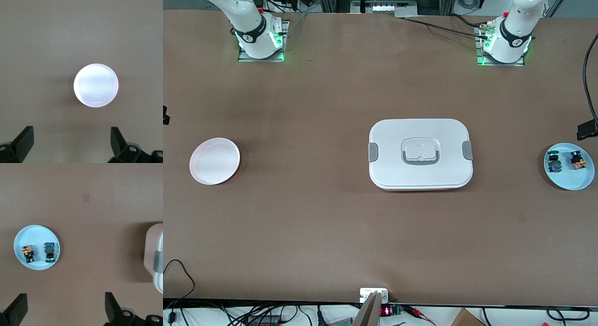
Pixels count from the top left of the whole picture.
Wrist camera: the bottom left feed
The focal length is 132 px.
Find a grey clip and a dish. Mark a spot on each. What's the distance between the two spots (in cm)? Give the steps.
Grey clip: at (161, 261), depth ≈ 37.2 cm
Dish: at (37, 232), depth ≈ 52.1 cm
Difference in the image plane ≈ 40.8 cm
Depth difference = 52.1 - 37.2 = 14.9 cm
Straight-line distance = sqrt(difference in the image plane^2 + depth difference^2) = sqrt(40.8^2 + 14.9^2) = 43.4 cm
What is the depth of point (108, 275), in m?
0.558
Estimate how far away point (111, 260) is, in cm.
54.0
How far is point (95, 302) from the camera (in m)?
0.592
